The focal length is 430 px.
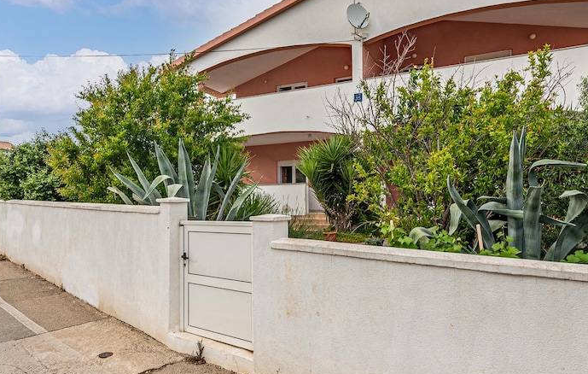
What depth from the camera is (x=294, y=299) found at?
377 centimetres

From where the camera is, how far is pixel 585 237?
422 cm

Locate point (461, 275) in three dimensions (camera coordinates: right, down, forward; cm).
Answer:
(111, 60, 289)

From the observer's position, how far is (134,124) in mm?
8403

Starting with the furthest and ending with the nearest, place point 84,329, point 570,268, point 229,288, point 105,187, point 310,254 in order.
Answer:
point 105,187, point 84,329, point 229,288, point 310,254, point 570,268

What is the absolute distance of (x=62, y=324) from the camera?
228 inches

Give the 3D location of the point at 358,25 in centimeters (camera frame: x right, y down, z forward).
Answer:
(169, -436, 1203)

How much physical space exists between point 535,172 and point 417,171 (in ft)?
4.21

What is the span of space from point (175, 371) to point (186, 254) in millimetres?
1310

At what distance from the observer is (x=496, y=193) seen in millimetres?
5047

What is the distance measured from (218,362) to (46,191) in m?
8.78

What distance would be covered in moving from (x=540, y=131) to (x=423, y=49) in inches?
376

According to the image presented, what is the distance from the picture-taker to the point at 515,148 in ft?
13.7

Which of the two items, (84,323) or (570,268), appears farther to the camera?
(84,323)

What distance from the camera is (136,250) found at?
5.56 metres

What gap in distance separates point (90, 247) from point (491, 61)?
941cm

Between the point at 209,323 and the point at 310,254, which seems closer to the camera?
the point at 310,254

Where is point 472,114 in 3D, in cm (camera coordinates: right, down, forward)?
(215, -86, 539)

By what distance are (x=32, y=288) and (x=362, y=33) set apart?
1035 cm

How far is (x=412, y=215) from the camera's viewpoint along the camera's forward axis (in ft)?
17.6

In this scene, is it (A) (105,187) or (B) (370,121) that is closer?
(B) (370,121)

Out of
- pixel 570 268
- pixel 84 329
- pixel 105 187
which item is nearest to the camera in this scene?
pixel 570 268

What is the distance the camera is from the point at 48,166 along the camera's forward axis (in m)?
12.1
